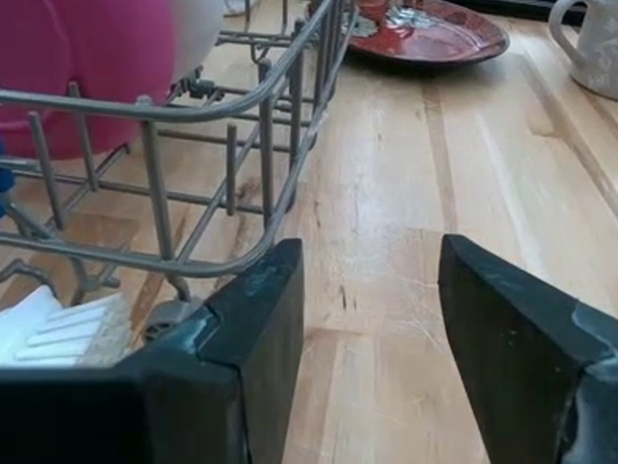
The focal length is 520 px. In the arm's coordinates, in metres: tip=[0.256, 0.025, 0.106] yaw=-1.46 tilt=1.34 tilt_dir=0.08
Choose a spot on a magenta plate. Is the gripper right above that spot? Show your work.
Magenta plate: pixel (5, 7)
Where the gripper would land: below the image
Gap right in the image ≈ -0.128 m
Gap up in the image ≈ 0.109 m
Image right, in the arm's axes = (cos(yaw), sin(yaw)) = (cos(-1.46), sin(-1.46)) = (0.111, -0.994)
Image up, in the arm's axes = (-sin(yaw), cos(yaw)) = (0.994, 0.111)
Move = gap right * image right + gap up * image up = -0.128 * (0.111, -0.994) + 0.109 * (0.994, 0.111) = (0.094, 0.139) m
Goal = tip + move = (0.256, 0.025) + (0.094, 0.139) = (0.350, 0.164) m
Length of the move = sqrt(0.094^2 + 0.139^2) = 0.168 m
Lined up (within 0.02 m)? 0.168 >= 0.02, so no
